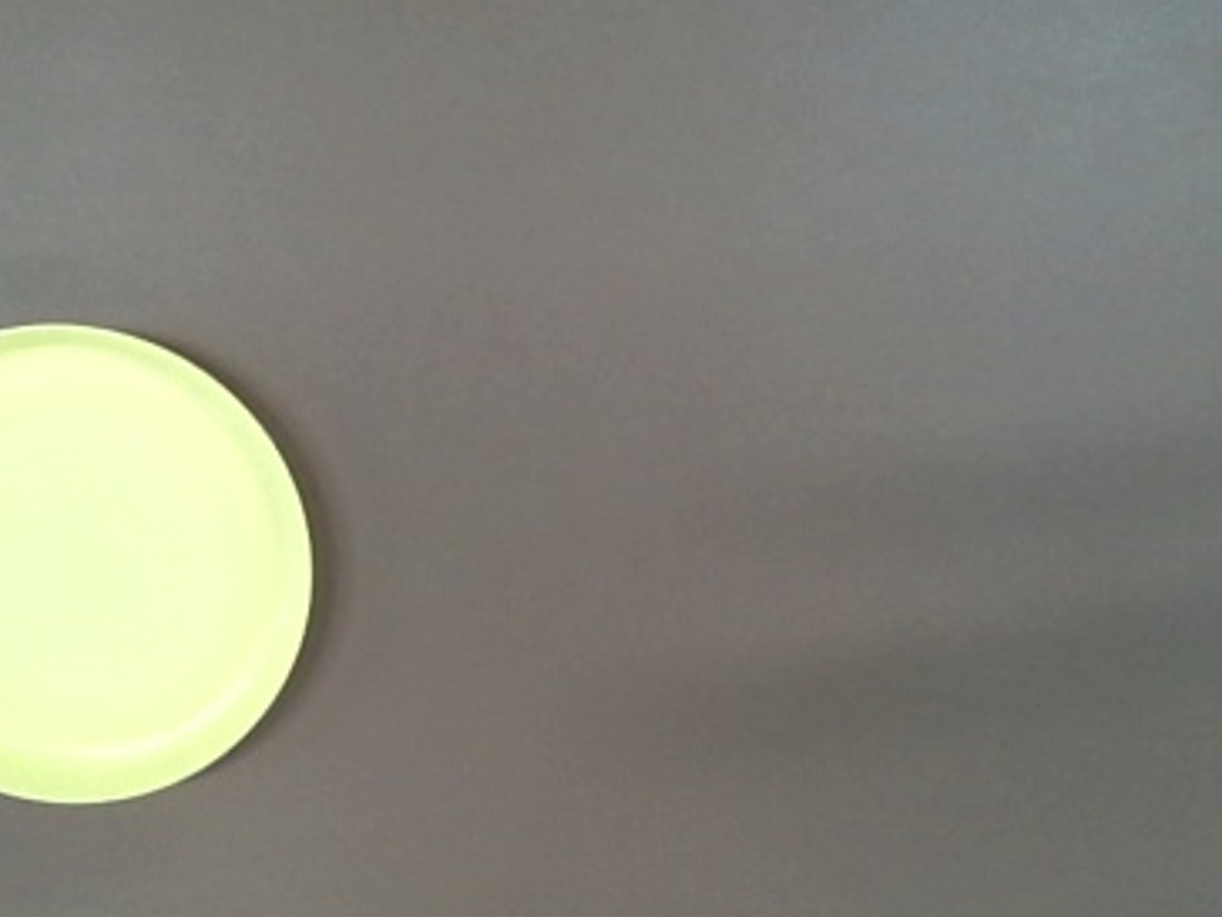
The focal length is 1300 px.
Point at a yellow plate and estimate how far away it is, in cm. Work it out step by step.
Location: (65, 569)
Endpoints: (65, 327), (65, 801)
Apparent size = 801 - 327 = 474 px
Actual size ≈ 18.5 cm
Depth = focal length · actual size / apparent size = 1300 · 18.5 / 474 = 50.7 cm
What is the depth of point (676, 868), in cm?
53.6
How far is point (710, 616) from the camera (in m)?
0.52
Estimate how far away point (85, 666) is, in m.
0.51
